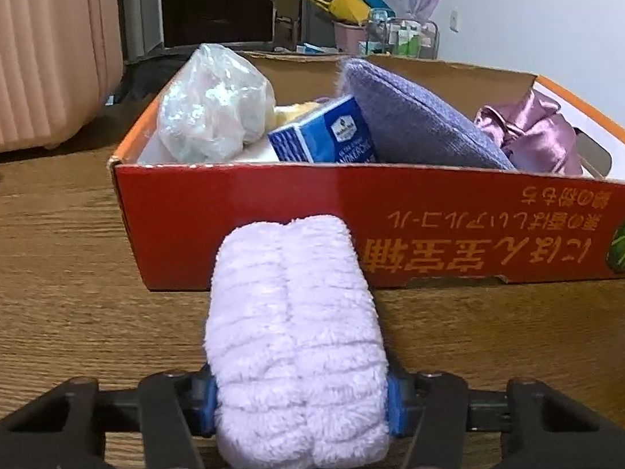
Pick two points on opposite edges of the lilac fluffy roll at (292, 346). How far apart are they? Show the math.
Actual size ≈ 5.3 cm
Edge pixels: (206, 356), (382, 337)
Size in pixels = √((382 − 206)² + (356 − 337)²) = 177 px
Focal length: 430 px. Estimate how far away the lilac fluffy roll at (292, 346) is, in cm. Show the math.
Distance from the camera = focal length × actual size ÷ size in pixels = 430 × 5.3 ÷ 177 = 12.9 cm
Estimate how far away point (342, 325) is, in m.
0.12
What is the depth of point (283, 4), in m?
3.72
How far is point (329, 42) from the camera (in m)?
2.60
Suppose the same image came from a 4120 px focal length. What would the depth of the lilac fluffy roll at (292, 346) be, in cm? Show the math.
Distance from the camera = focal length × actual size ÷ size in pixels = 4120 × 5.3 ÷ 177 = 123.4 cm
